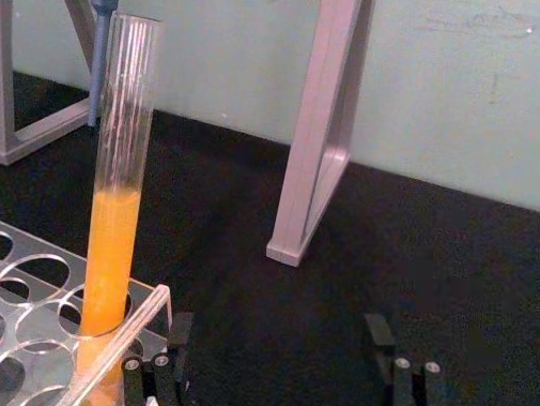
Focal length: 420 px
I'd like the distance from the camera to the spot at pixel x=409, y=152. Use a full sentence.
The range from the camera to the spot at pixel x=409, y=152 is 16.7 inches.
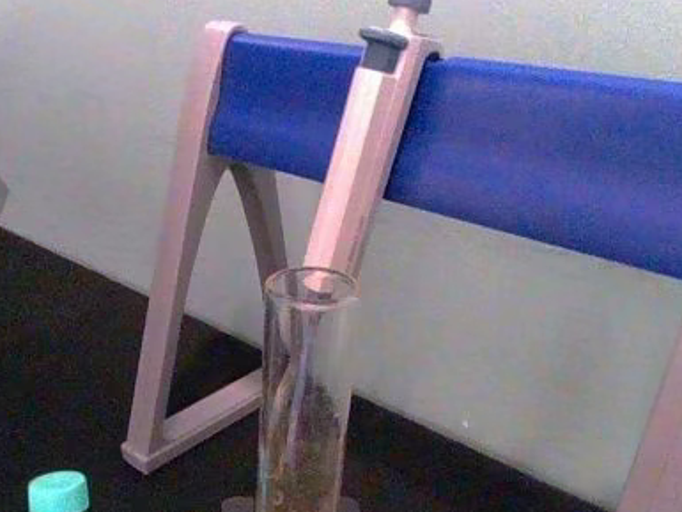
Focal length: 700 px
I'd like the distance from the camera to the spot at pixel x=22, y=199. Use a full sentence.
The range from the camera to the spot at pixel x=22, y=199 is 30.9 inches.
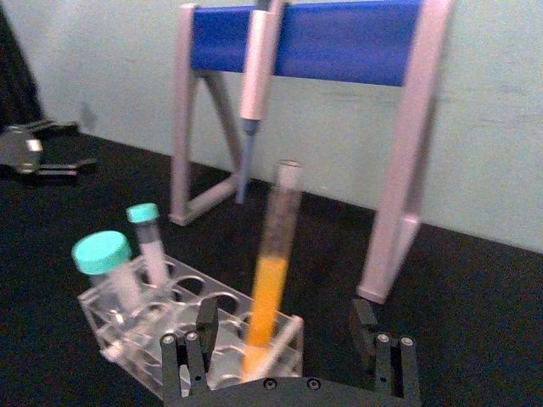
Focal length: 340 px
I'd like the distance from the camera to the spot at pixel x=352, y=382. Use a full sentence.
The range from the camera to the spot at pixel x=352, y=382 is 10.7 inches.
